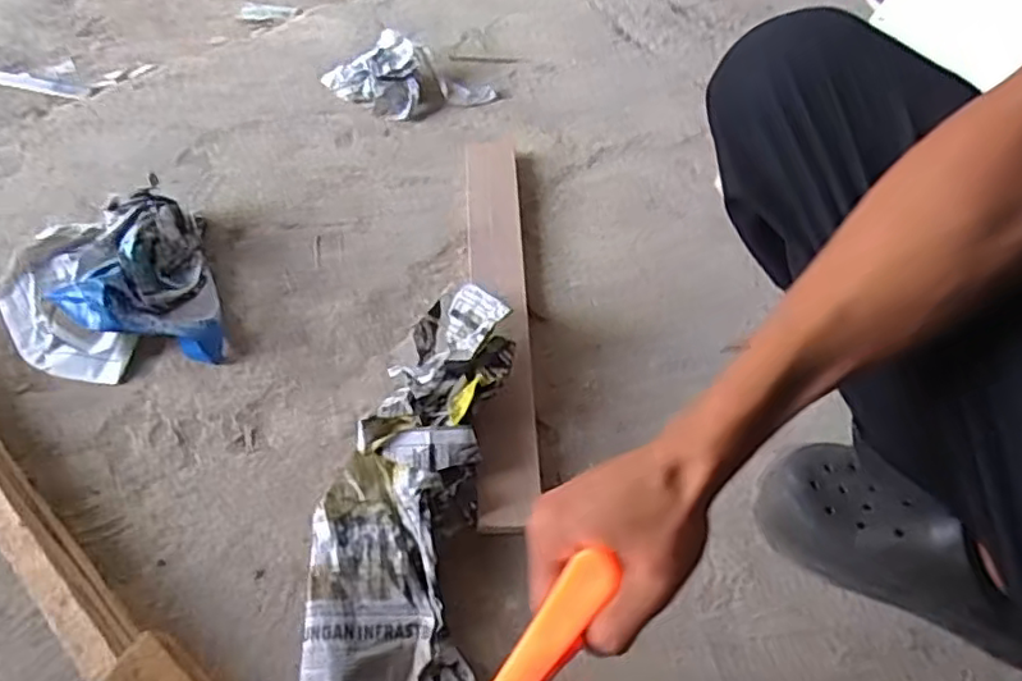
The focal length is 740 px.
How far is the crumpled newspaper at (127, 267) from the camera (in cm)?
72.4
